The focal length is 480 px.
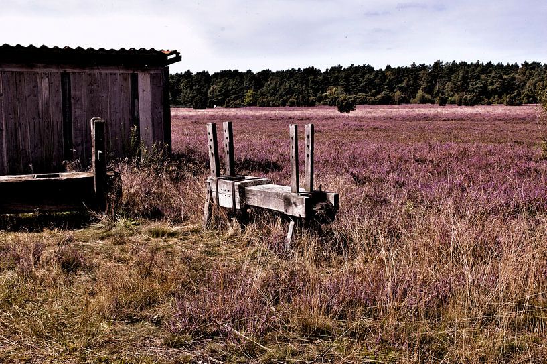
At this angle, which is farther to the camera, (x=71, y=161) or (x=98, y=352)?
(x=71, y=161)

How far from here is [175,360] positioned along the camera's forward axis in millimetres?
3227

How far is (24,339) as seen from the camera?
3439mm

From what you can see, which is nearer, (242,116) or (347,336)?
(347,336)

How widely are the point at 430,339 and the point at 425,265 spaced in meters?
1.04

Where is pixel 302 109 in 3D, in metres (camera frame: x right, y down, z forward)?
(4.11, -10.09, 67.56)

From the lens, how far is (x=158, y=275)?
468 centimetres

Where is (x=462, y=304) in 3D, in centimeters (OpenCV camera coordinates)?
(150, 97, 382)

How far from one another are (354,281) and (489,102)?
276ft

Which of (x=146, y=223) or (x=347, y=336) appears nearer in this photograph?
(x=347, y=336)

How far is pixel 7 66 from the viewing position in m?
10.0

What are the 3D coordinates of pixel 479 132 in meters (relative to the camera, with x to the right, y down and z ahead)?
(9.43, -2.27, 22.22)

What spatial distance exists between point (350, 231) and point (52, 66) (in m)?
7.87

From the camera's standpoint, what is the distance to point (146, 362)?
317 centimetres

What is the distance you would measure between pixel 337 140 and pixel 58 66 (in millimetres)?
11147

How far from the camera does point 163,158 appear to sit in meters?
11.1

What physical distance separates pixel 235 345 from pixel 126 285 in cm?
139

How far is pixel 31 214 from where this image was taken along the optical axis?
7543 millimetres

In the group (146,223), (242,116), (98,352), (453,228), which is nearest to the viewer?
(98,352)

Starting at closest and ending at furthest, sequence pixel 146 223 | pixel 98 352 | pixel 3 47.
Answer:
pixel 98 352 < pixel 146 223 < pixel 3 47

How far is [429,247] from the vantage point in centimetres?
507

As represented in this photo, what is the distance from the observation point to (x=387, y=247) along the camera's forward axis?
5.53 meters

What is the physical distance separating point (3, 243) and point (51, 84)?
5594 mm
